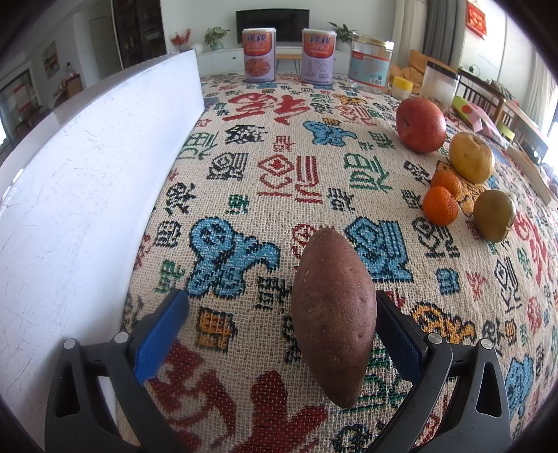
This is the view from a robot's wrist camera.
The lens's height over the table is 4.5 inches.
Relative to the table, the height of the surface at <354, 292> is 1.5 inches.
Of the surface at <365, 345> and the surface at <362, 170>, the surface at <365, 345> is higher.
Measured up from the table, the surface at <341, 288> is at 1.5 inches.
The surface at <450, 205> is 0.9 inches above the table.
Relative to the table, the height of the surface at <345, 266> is 1.5 inches.
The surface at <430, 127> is 1.7 inches above the table.
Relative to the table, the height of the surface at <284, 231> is 0.0 inches.
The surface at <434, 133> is 1.5 inches above the table.
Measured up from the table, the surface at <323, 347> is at 1.2 inches.
